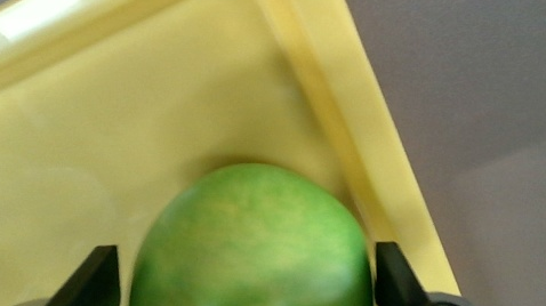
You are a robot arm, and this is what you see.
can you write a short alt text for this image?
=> a round green object between dark gripper fingers above a yellow tray.
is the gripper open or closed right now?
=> open, around a green object
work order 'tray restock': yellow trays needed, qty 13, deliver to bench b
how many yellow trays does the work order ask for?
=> 13 trays
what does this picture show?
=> a close-up of a round green object, possibly a fruit, between two dark gripper fingers over a yellow tray, with a grey surface off to the right.
